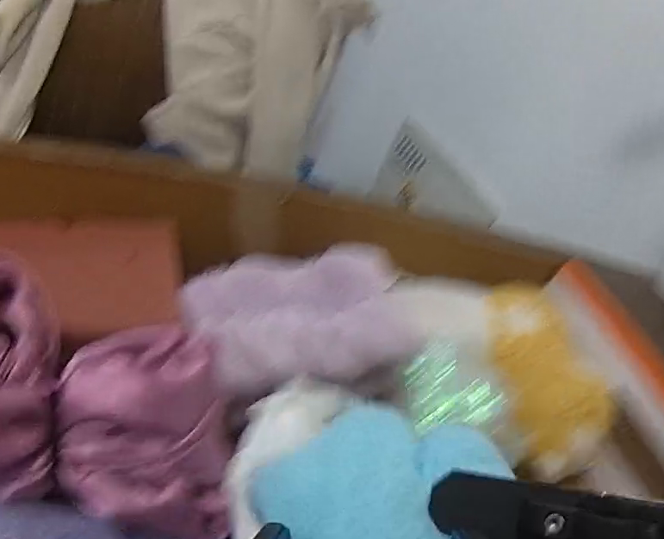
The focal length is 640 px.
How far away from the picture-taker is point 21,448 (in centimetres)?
15.4

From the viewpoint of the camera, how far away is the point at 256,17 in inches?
33.47

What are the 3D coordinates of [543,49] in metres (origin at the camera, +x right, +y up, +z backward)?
(0.362, 0.401, -1.052)

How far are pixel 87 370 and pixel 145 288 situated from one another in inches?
2.38

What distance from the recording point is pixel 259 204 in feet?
0.920

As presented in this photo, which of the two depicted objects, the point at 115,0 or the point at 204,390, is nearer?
the point at 204,390

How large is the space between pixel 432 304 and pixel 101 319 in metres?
0.144

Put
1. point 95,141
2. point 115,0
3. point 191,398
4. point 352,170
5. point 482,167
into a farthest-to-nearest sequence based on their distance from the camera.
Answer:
point 352,170 → point 482,167 → point 95,141 → point 115,0 → point 191,398

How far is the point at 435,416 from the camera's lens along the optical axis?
22.9 centimetres

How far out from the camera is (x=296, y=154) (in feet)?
3.091

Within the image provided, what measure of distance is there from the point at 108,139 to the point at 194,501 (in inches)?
31.01

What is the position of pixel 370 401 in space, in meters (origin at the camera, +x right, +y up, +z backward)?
(0.015, -0.051, -0.246)

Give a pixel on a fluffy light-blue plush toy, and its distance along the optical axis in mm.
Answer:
(369,538), 130 mm

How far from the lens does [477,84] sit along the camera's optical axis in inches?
47.65

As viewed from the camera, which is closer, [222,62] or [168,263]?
[168,263]

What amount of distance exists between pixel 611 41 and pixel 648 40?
0.078 meters

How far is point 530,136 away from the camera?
1057 mm

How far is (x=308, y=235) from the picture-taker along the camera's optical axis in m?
0.297
